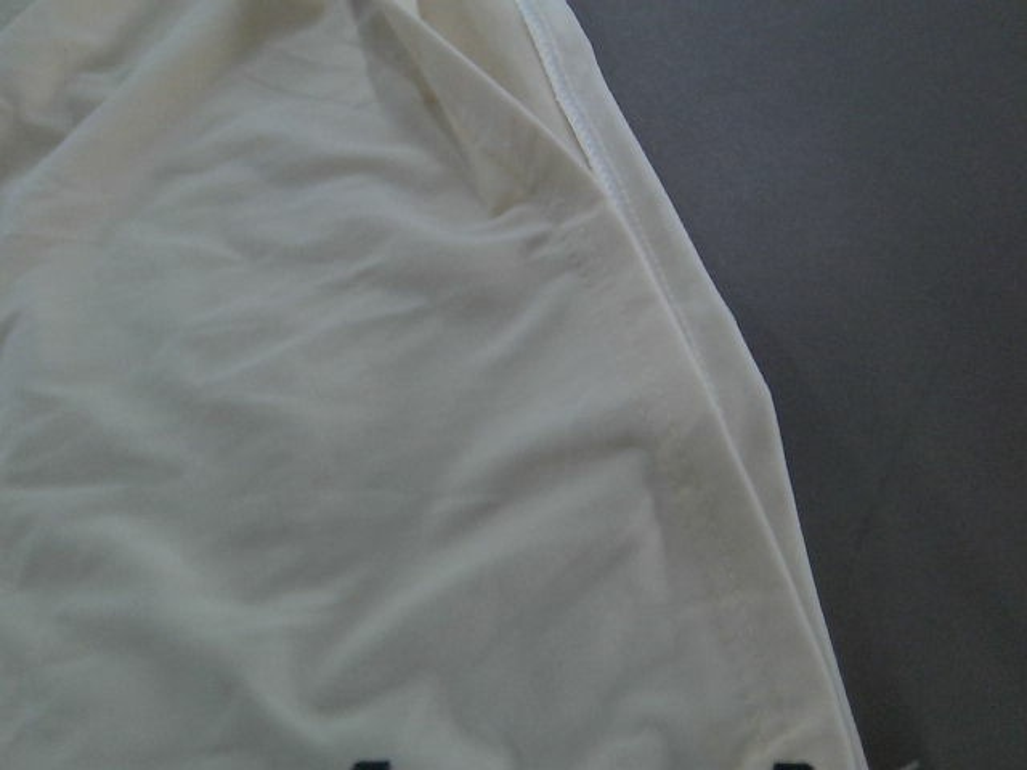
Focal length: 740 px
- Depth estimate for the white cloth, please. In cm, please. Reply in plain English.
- Somewhere near 22.0 cm.
